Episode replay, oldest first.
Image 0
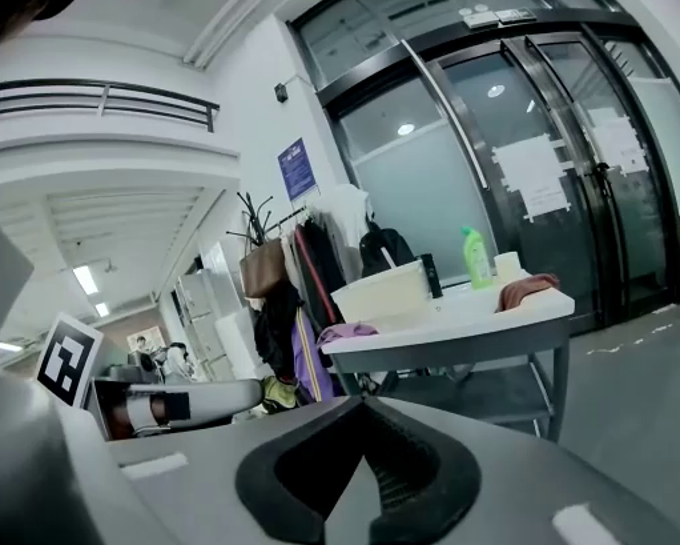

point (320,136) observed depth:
4.8 feet
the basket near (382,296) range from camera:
2.3 feet
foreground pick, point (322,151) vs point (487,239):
Point (487,239)
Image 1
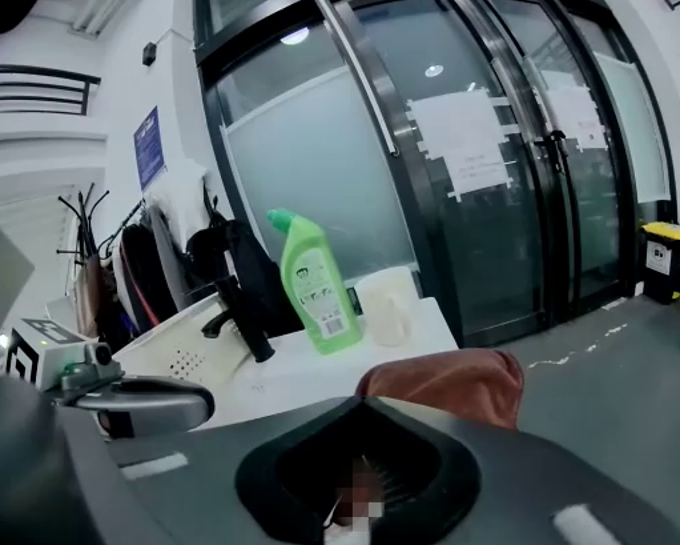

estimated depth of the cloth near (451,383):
0.5 feet
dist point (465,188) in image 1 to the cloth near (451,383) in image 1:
3.6 feet
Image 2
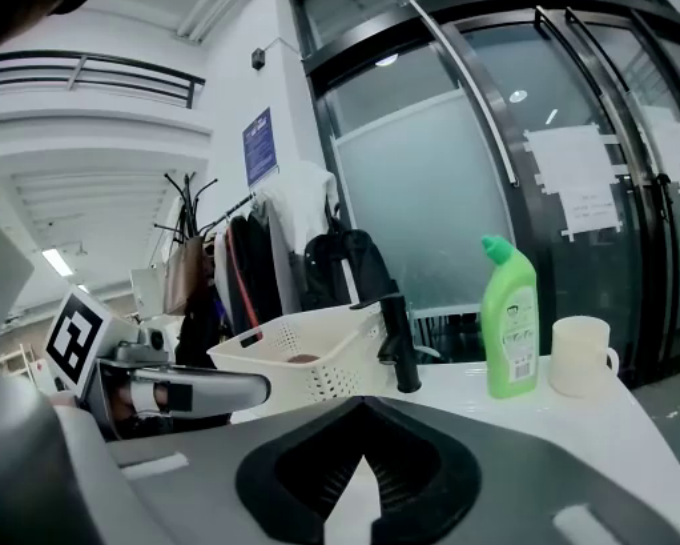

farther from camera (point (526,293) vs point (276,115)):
Point (276,115)
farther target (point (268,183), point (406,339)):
Point (268,183)
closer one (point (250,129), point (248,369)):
Point (248,369)
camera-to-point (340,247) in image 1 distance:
3.9 feet
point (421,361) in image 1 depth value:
0.6 feet
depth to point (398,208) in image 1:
3.5 feet
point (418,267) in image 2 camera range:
3.6 feet
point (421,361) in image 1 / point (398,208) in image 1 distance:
3.3 feet
